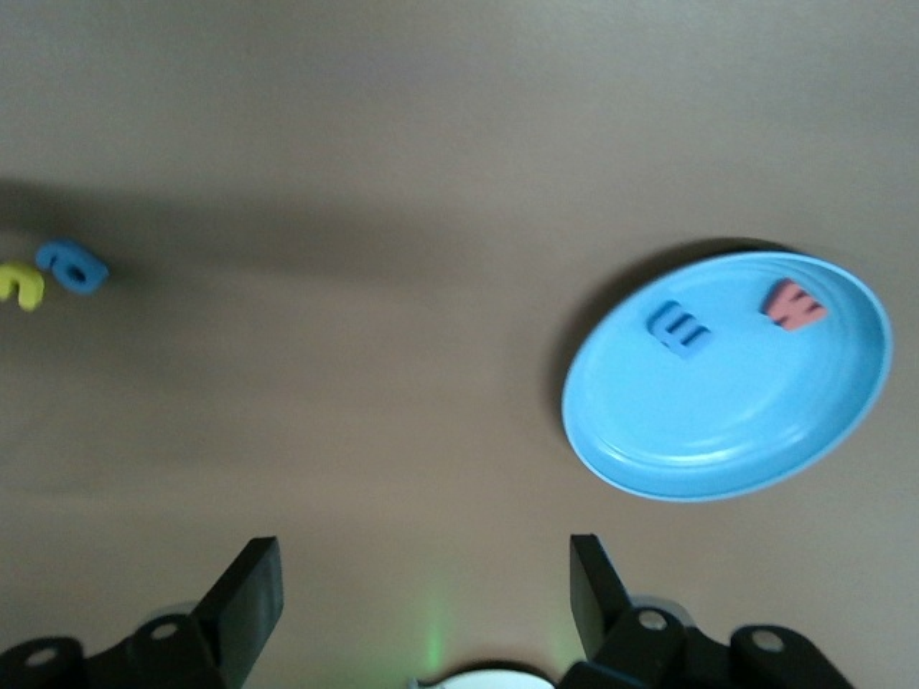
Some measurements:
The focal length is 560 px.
Q: The blue plate located at 738,366 closer than 4.4 in to the fingertips?
1) No
2) Yes
A: 1)
